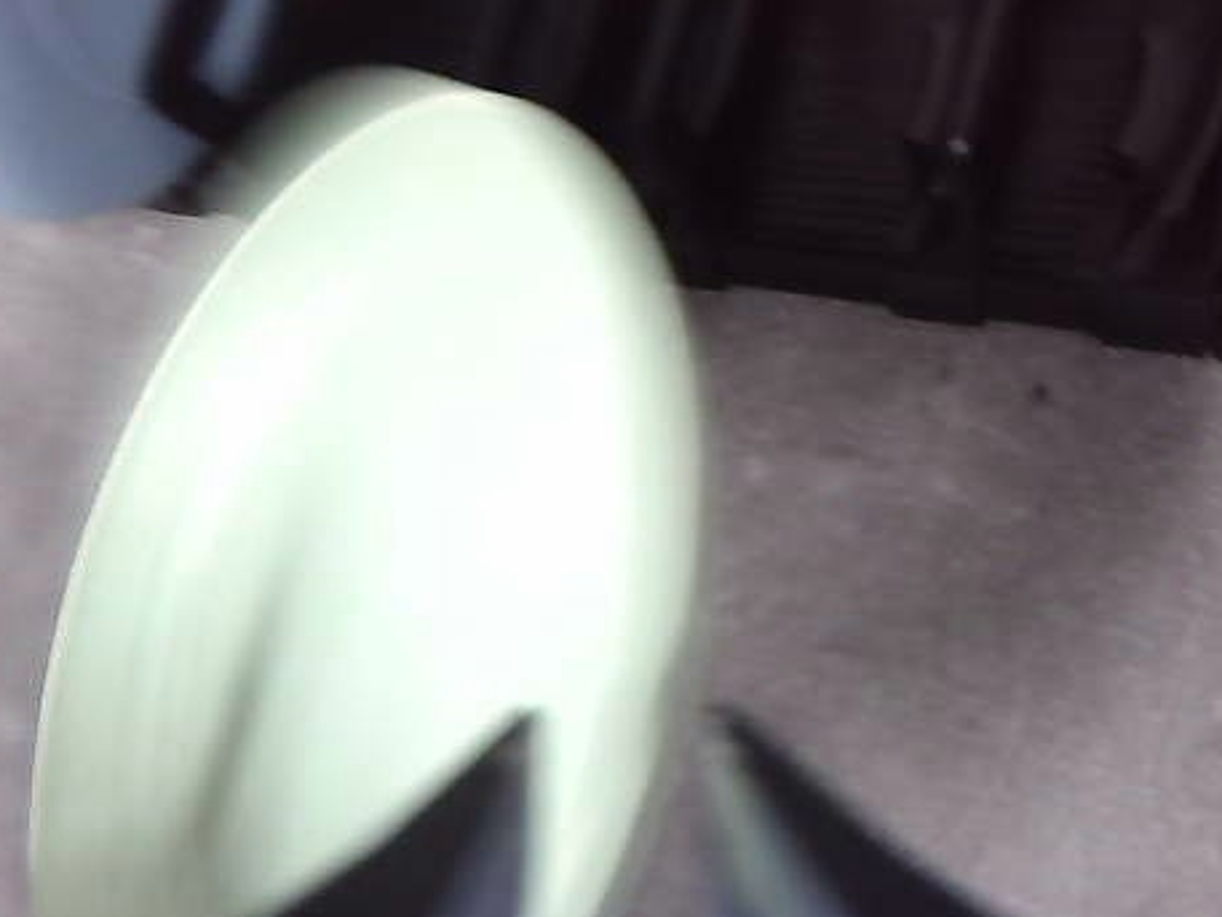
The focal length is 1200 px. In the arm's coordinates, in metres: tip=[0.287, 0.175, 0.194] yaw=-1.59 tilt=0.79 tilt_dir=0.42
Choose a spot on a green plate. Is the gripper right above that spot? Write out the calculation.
Green plate: at (463, 479)
Where the gripper would land: (663, 750)
Error right in the picture ≈ -0.050 m
Error up in the picture ≈ 0.052 m
Picture right, in the arm's axes = (cos(yaw), sin(yaw)) = (cos(-1.59), sin(-1.59)) = (-0.019, -1.000)
Picture up, in the arm's axes = (-sin(yaw), cos(yaw)) = (1.000, -0.019)
Move = error right * picture right + error up * picture up = -0.050 * (-0.019, -1.000) + 0.052 * (1.000, -0.019) = (0.053, 0.049) m
Goal = tip + move = (0.287, 0.175) + (0.053, 0.049) = (0.340, 0.224) m
Distance to move = sqrt(0.053^2 + 0.049^2) = 0.072 m
Lined up (within 0.02 m)? 0.072 >= 0.02, so no
